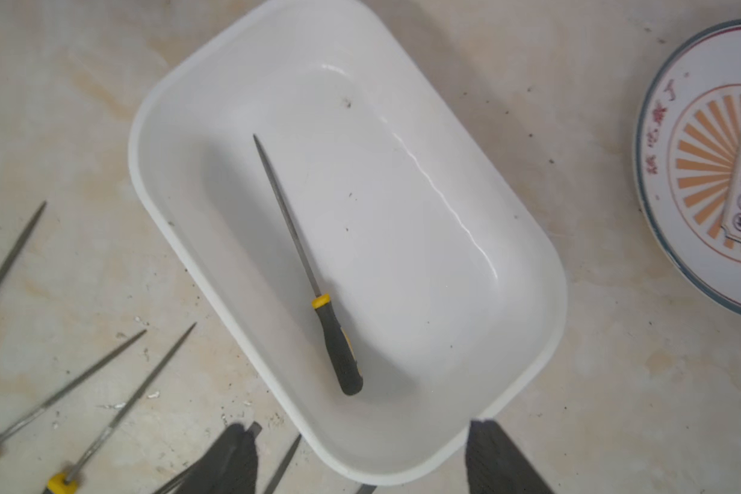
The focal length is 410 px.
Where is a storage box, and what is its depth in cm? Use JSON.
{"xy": [395, 216], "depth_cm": 27.8}
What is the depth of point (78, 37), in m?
0.291
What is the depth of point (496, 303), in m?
0.266
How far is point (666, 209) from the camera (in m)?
0.272
